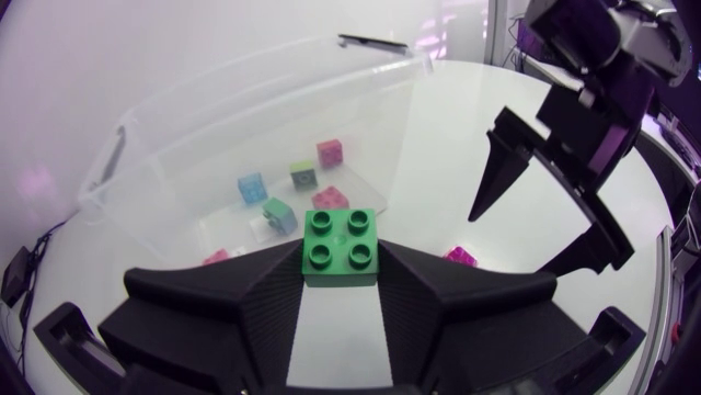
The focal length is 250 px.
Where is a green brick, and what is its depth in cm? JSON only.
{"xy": [340, 259], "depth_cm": 9.7}
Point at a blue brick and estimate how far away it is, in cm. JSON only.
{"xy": [252, 187], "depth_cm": 16.3}
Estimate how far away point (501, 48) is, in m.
0.688
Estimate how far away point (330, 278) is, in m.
0.096
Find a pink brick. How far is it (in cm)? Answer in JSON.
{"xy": [330, 199], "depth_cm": 22.5}
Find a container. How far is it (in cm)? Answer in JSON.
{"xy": [239, 122], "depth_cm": 12.1}
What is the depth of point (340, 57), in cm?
28.1
